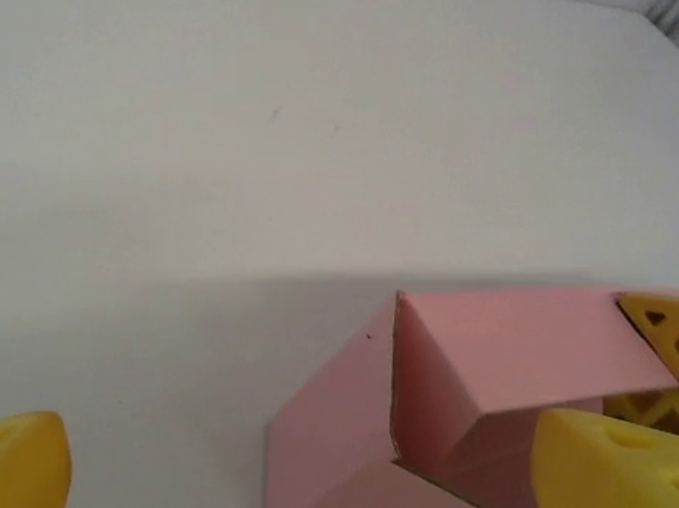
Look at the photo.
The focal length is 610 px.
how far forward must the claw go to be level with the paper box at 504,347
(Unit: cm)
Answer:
6.1 cm
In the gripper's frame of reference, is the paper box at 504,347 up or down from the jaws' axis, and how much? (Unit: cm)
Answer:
3.0 cm down
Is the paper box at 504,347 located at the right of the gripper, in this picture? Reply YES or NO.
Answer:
YES
